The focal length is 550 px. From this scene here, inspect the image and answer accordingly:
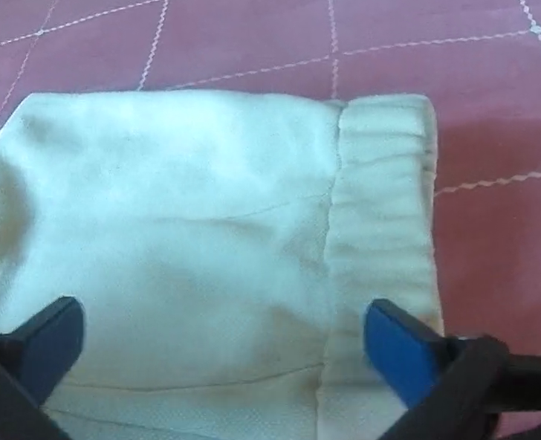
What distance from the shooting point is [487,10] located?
372 mm

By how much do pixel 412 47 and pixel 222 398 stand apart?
27.1cm

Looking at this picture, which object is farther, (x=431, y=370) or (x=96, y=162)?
(x=96, y=162)

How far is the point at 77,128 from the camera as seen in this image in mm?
311

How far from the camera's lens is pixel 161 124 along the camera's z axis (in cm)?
28.7

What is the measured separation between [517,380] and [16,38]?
0.62 metres

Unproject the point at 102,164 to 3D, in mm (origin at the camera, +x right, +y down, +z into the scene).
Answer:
(-92, -30, 295)

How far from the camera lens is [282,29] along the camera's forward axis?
420 millimetres

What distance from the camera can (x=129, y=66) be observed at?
17.38 inches

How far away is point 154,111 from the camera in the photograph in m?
0.29

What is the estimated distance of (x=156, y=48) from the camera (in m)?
0.45

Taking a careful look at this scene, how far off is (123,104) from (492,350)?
261 mm

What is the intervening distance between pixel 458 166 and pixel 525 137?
46mm

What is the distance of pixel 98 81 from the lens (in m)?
0.44

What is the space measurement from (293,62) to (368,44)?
57mm

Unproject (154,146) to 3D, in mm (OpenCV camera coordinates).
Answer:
(-61, -39, 287)

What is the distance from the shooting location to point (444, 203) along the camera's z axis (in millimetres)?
262

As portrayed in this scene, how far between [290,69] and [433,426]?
0.34m

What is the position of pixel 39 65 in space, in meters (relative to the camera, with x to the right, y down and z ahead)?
(-0.226, -0.150, 0.493)
